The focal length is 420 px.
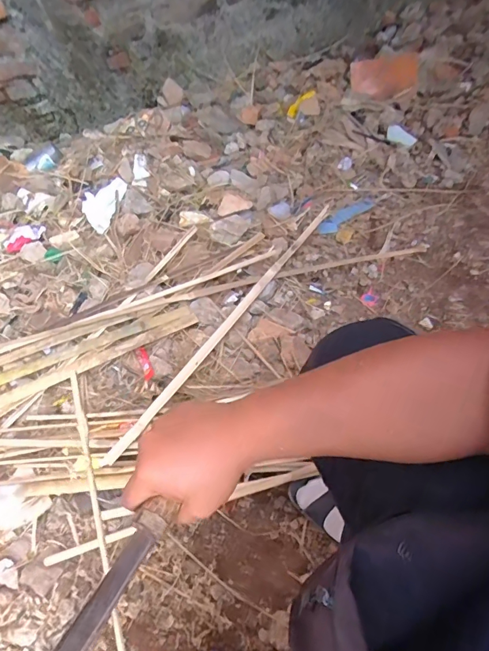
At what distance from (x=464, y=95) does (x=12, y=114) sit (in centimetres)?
139.5

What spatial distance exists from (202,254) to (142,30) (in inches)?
31.00

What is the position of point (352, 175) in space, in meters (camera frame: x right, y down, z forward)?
(0.294, -0.408, 1.153)

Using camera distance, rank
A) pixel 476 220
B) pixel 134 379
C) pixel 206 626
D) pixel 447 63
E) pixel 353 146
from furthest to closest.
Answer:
pixel 447 63
pixel 353 146
pixel 476 220
pixel 134 379
pixel 206 626

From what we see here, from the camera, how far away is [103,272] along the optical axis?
102.3cm

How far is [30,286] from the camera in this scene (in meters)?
1.028

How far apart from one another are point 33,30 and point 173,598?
1.415m

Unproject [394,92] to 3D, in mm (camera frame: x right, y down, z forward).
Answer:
(479, -744, 1354)

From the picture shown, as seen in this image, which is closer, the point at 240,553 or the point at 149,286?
the point at 240,553

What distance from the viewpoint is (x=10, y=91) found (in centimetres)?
124.2

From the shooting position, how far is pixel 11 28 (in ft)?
3.749

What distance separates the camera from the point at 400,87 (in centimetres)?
134.0

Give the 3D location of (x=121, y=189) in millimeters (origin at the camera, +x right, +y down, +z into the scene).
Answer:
(-343, -380, 1184)

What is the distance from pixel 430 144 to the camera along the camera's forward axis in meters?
1.213

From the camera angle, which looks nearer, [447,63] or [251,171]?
[251,171]

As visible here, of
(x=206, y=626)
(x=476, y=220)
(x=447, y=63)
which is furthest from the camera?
(x=447, y=63)

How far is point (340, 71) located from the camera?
4.743 ft

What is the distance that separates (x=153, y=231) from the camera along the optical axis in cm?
109.9

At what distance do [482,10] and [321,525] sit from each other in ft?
6.511

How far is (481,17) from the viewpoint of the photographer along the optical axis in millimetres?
1663

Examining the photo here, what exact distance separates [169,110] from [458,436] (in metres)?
1.378

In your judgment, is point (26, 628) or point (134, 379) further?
point (134, 379)

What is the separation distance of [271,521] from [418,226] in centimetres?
79.2
